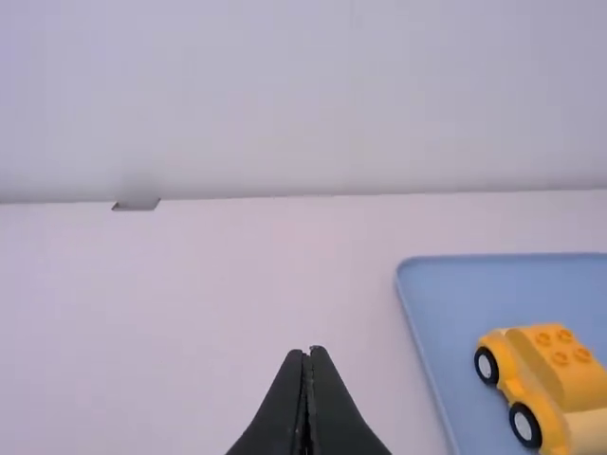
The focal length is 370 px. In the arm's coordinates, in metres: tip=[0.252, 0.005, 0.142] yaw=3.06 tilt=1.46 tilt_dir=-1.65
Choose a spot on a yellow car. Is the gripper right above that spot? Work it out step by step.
Yellow car: pixel (551, 379)
Where the gripper would land: below the image
Gap right in the image ~ 0.152 m
Gap up in the image ~ 0.087 m
Image right, in the arm's axes = (cos(yaw), sin(yaw)) = (cos(3.06), sin(3.06)) = (-0.997, 0.082)
Image up, in the arm's axes = (-sin(yaw), cos(yaw)) = (-0.082, -0.997)
Move = gap right * image right + gap up * image up = 0.152 * (-0.997, 0.082) + 0.087 * (-0.082, -0.997) = (-0.159, -0.074) m
New position = tip + move = (0.252, 0.005) + (-0.159, -0.074) = (0.093, -0.069) m
Distance to move = sqrt((-0.159)**2 + (-0.074)**2) = 0.175 m
Lined up (within 0.02 m)? 0.175 >= 0.02, so no
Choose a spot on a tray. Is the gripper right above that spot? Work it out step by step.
Tray: pixel (458, 298)
Where the gripper would land: below the image
Gap right in the image ~ 0.152 m
Gap up in the image ~ 0.224 m
Image right, in the arm's axes = (cos(yaw), sin(yaw)) = (cos(3.06), sin(3.06)) = (-0.997, 0.082)
Image up, in the arm's axes = (-sin(yaw), cos(yaw)) = (-0.082, -0.997)
Move = gap right * image right + gap up * image up = 0.152 * (-0.997, 0.082) + 0.224 * (-0.082, -0.997) = (-0.170, -0.211) m
New position = tip + move = (0.252, 0.005) + (-0.170, -0.211) = (0.082, -0.206) m
Distance to move = sqrt((-0.170)**2 + (-0.211)**2) = 0.271 m
Lined up (within 0.02 m)? 0.271 >= 0.02, so no
